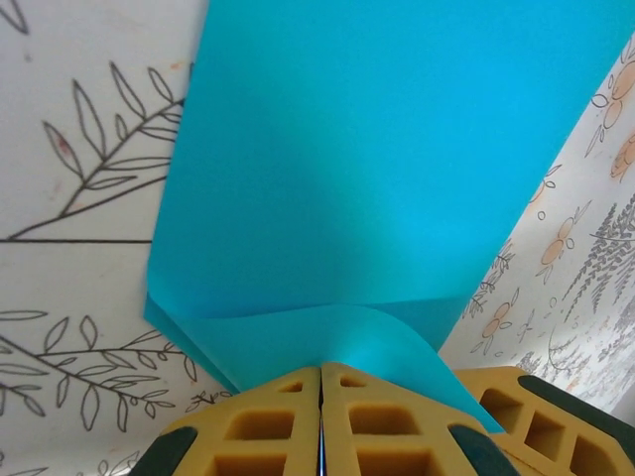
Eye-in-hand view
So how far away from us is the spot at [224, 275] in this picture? 6.8 cm
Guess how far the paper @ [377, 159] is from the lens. 7.5 cm
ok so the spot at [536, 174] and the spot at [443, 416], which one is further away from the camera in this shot The spot at [536, 174]
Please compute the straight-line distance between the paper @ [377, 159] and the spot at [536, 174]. 6.2 cm
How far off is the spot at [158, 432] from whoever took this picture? 7.8 cm
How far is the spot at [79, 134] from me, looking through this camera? 4.7 cm
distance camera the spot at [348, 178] 7.3 cm
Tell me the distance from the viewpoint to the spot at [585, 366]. 28.8 cm
